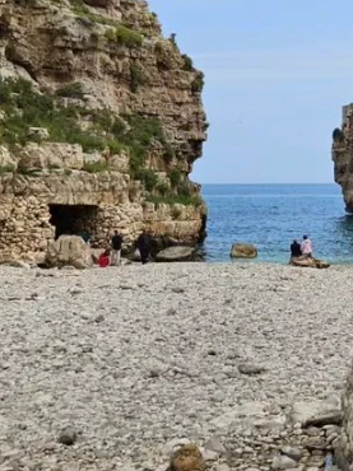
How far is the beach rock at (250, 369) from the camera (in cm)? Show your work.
Opposite edges: (237, 368), (265, 370)
True size ≈ 34.8 cm
Size in the image = √((265 - 237)² + (370 - 368)²) = 28 px
Focal length ≈ 840 px
Depth = focal length × true size / size in the image = 840 × 34.8 / 28 = 1044.0 cm
